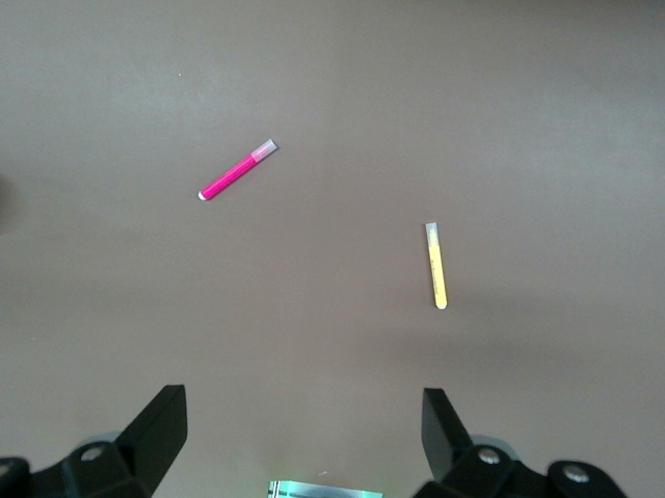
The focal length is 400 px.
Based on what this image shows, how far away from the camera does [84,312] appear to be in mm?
624

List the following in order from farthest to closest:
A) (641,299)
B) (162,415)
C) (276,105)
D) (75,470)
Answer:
(641,299) > (276,105) > (162,415) > (75,470)

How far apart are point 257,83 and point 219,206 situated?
0.602 feet

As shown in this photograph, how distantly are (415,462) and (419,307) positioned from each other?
27.3cm

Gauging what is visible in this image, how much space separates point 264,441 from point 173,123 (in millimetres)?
520

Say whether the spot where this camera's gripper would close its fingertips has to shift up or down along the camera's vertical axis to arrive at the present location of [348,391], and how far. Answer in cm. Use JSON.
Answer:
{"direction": "down", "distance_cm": 16.8}

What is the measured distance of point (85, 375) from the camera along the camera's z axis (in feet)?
2.11

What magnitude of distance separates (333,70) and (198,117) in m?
0.20

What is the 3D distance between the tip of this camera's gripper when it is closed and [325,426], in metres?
0.55

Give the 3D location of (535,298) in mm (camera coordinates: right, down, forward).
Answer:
(309, 74, 617)

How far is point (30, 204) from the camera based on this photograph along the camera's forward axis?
0.59 m

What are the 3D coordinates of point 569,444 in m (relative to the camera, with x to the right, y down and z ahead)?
(0.391, 0.324, 0.664)

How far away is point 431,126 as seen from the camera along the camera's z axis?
0.57 meters

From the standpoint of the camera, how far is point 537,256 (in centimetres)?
60.6

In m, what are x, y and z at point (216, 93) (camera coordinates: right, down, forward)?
(-0.167, -0.221, 0.564)

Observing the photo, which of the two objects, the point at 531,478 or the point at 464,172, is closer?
the point at 531,478

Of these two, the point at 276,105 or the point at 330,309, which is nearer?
the point at 276,105

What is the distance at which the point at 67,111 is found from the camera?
568 millimetres

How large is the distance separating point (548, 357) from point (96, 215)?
2.400 ft

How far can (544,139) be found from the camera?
574 millimetres

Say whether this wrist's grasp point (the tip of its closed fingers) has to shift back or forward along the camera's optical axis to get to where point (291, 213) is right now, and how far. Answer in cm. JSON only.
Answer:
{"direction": "forward", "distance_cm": 43.1}

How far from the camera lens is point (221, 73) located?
1.833ft

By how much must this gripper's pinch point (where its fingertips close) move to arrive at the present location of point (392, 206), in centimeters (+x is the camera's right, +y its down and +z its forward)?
(9.5, -12.4, 42.8)

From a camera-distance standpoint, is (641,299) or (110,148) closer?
(110,148)

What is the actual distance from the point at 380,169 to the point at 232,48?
266 millimetres

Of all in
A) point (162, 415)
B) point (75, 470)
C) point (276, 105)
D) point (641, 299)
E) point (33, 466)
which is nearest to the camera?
point (75, 470)

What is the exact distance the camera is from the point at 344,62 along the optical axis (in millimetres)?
556
